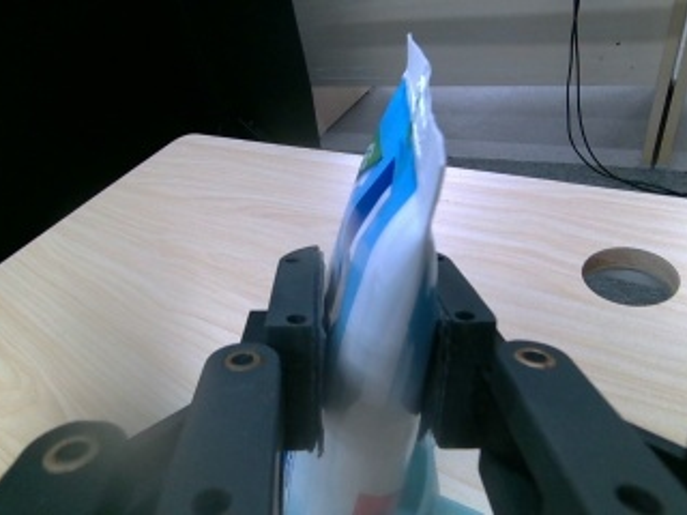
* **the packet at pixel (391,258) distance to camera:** 0.076 metres
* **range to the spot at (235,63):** 1.358 metres
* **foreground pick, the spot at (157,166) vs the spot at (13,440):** The spot at (13,440)
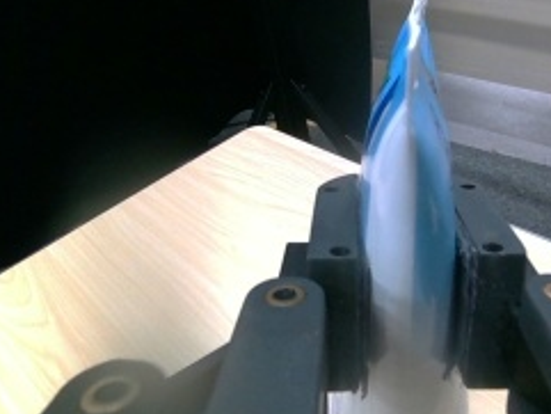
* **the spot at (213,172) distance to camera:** 0.643 metres
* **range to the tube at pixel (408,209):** 0.078 metres
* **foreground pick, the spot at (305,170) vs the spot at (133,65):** The spot at (305,170)
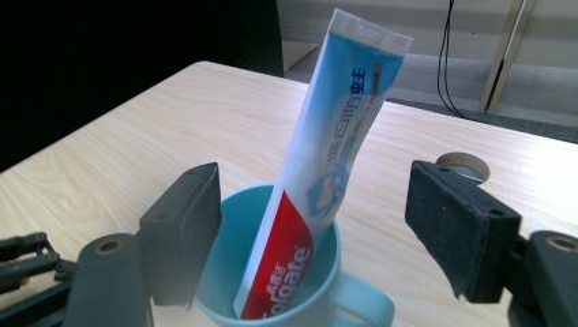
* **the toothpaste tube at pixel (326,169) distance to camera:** 0.135 metres
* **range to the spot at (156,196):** 0.353 metres
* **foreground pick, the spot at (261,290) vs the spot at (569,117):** The spot at (261,290)
